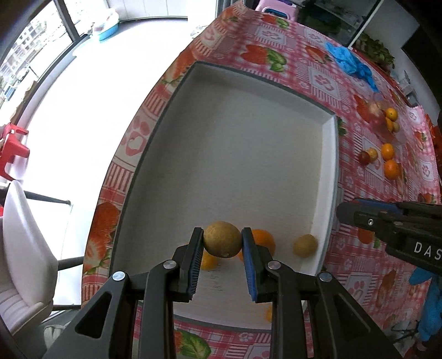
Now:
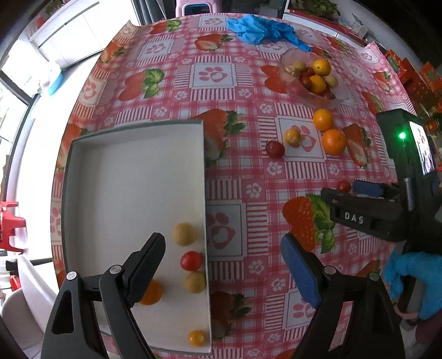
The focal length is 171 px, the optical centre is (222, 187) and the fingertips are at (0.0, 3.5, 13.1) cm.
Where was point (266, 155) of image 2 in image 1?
[357, 160]
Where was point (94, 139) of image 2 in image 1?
[221, 71]
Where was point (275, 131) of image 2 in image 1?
[362, 146]
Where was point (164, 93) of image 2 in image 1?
[289, 75]
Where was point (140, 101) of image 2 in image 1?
[266, 70]
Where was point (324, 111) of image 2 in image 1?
[390, 146]
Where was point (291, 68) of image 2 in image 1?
[378, 107]
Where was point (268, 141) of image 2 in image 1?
[362, 150]
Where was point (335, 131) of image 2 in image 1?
[394, 162]
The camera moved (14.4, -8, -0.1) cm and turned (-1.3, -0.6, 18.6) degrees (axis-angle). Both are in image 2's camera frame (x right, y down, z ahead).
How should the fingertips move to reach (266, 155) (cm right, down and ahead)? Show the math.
Same point in image 1: (357, 160)
Lens distortion: too large to triangulate
Estimated depth ≈ 21.7 cm
Right of the camera ≈ 5.8 cm
Down from the camera ≈ -4.2 cm
Offset = (right, down, depth) - fingertips = (5.8, -4.2, 21.7) - (0.0, 3.5, 13.1) = (5.8, -7.7, 8.6) cm
Would the fingertips close on that exact spot? no
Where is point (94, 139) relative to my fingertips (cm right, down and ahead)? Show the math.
Same point in image 1: (221, 71)
Lens distortion: too large to triangulate
Estimated depth ≈ 18.9 cm
Right of the camera ≈ -18.5 cm
Down from the camera ≈ -7.0 cm
Offset = (right, down, depth) - fingertips = (-18.5, -7.0, 18.9) - (0.0, 3.5, 13.1) = (-18.5, -10.5, 5.8) cm
Would the fingertips close on that exact spot? no
